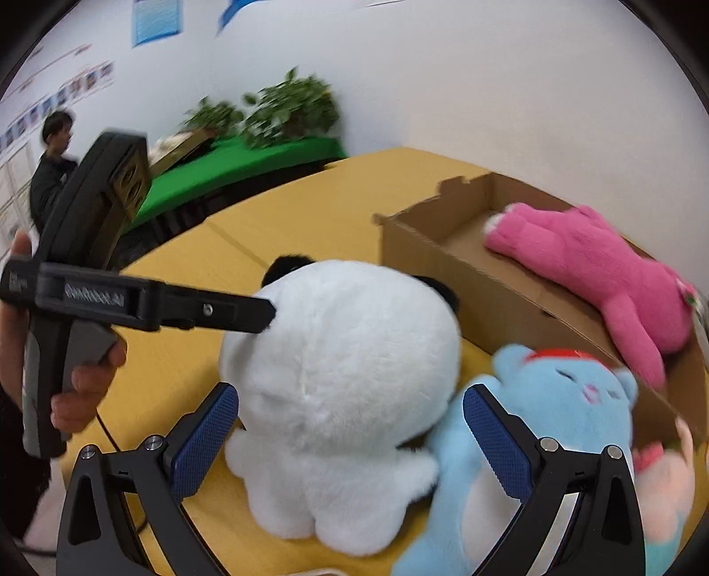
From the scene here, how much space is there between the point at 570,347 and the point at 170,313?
0.769 feet

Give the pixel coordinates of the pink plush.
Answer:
(590, 270)

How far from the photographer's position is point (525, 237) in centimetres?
28.4

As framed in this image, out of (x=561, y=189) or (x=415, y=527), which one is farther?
(x=561, y=189)

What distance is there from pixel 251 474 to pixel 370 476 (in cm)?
7.2

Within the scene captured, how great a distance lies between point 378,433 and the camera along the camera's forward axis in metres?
0.125

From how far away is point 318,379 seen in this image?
0.406ft

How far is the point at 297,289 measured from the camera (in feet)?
0.469

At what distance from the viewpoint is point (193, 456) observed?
64mm

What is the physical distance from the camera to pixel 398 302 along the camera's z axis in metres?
0.142

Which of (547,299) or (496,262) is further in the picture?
(496,262)

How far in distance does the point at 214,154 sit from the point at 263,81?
0.590 meters

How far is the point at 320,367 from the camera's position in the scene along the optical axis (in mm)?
125

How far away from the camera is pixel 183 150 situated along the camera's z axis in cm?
101.3

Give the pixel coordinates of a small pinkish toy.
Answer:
[669,474]

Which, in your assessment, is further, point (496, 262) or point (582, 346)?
point (496, 262)

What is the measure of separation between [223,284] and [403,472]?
0.297m

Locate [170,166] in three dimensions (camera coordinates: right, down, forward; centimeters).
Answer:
(-89.8, -70.0, 101.1)

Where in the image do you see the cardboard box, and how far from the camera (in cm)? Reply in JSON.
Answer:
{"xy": [443, 257], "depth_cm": 21.4}

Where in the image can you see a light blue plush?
[563,399]

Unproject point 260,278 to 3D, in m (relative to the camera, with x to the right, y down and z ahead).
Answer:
(-0.113, -0.036, 0.328)
